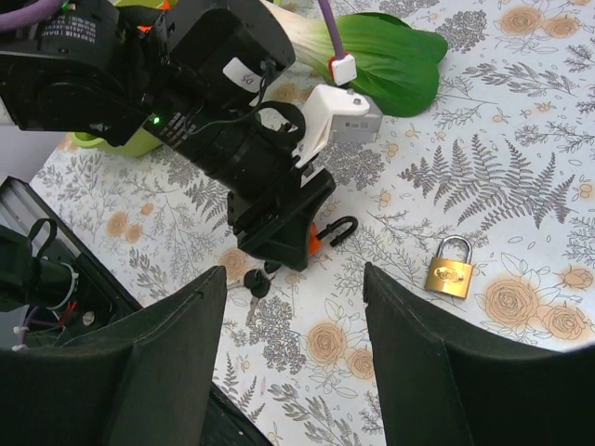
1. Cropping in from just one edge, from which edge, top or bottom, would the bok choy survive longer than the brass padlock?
bottom
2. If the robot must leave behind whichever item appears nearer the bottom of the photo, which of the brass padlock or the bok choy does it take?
the bok choy
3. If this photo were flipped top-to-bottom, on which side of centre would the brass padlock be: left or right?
right
